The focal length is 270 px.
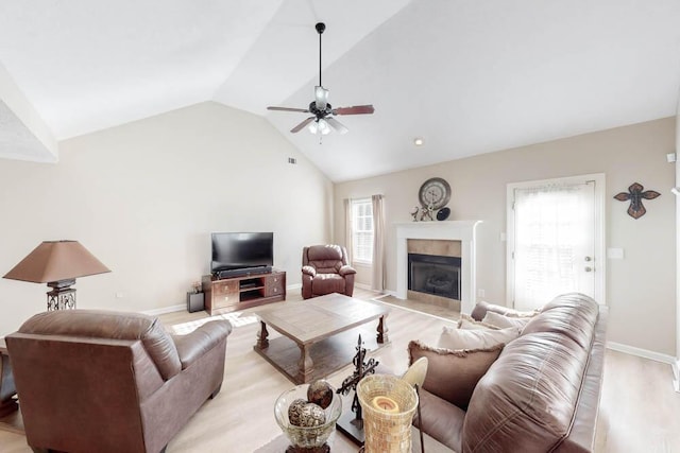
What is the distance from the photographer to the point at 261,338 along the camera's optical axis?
3.00 metres

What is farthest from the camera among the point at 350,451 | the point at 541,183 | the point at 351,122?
the point at 351,122

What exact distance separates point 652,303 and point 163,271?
6351 millimetres

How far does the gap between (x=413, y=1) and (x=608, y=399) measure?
12.7ft

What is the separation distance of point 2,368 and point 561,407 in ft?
10.6

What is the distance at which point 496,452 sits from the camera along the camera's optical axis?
78 cm

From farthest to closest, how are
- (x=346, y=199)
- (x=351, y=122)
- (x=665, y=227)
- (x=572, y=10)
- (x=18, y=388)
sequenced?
(x=346, y=199)
(x=351, y=122)
(x=665, y=227)
(x=572, y=10)
(x=18, y=388)

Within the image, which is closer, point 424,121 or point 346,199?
point 424,121

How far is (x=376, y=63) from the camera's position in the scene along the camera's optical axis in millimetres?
3309

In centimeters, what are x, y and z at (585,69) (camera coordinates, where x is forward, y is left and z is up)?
(262, -240, 154)

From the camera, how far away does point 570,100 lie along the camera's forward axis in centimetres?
295

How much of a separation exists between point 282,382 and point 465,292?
3126mm

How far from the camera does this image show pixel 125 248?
13.2ft

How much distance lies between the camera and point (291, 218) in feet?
19.1

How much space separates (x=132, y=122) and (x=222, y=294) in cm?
295

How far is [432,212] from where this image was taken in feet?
15.5

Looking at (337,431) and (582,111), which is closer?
(337,431)

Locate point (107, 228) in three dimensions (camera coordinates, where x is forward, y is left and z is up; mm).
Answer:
(3887, 3360, -31)

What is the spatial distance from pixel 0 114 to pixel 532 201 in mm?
5463

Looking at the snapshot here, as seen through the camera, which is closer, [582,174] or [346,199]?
[582,174]

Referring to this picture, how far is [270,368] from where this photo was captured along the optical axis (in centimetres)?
265

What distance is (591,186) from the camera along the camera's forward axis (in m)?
3.20

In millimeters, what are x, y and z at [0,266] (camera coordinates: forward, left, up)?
(3260, 4121, -490)
